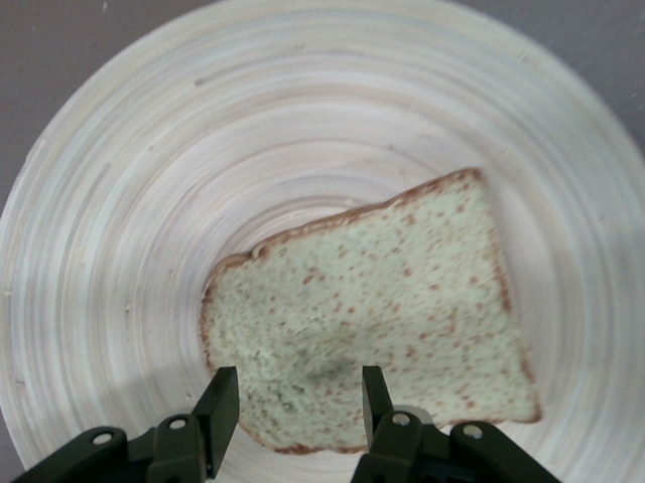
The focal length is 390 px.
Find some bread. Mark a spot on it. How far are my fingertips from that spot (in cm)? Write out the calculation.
Where the fingertips would meet: pixel (299, 384), depth ≈ 16.4 cm
Bread: pixel (395, 284), depth ≈ 17.2 cm
Forward = object depth - fingertip depth = 17.2 - 16.4 = 0.8 cm
Right of the fingertips ≈ 4.2 cm
Down from the fingertips ≈ -4.2 cm
Straight-line distance = sqrt(forward^2 + right^2 + down^2) = sqrt(0.8^2 + 4.2^2 + (-4.2)^2) = 6.0 cm
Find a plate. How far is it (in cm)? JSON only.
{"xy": [254, 120], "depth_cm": 17.5}
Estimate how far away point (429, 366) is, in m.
0.175
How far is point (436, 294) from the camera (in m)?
0.171
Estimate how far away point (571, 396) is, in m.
0.180
